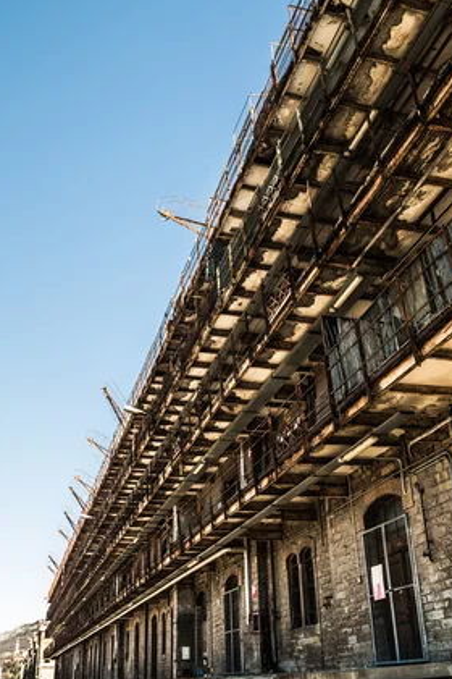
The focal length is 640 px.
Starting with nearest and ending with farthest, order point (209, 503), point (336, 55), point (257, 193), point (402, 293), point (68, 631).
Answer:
point (402, 293) < point (336, 55) < point (257, 193) < point (209, 503) < point (68, 631)

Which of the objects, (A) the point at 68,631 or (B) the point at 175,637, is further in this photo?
(A) the point at 68,631

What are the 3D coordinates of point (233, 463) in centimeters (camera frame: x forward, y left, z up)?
(2028, -24, -388)

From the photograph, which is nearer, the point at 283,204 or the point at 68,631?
the point at 283,204

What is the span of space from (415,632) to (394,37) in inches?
395

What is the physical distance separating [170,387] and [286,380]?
514 cm

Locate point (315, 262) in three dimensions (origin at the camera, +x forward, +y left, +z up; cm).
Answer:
(1134, -160, 137)

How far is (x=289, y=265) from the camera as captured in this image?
12.3m

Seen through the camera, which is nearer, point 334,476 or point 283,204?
point 283,204

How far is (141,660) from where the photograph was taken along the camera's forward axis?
3164 cm

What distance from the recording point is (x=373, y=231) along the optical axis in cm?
1068

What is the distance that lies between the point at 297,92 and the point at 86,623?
43.4m

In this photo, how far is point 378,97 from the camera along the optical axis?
10.4 meters

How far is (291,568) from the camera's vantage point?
54.6ft

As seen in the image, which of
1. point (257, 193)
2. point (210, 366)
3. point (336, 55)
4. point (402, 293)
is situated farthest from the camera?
point (210, 366)

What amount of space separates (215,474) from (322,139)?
44.6 feet

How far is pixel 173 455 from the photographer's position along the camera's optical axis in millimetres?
20803

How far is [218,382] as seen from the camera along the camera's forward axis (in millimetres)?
17351

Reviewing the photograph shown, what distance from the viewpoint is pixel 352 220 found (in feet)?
33.3

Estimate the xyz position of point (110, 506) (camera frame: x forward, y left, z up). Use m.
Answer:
(29.74, 5.25, -7.62)

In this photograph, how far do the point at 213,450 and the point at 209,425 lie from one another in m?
2.21

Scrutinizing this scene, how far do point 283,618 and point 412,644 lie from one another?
5597 mm

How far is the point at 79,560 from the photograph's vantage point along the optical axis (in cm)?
4485
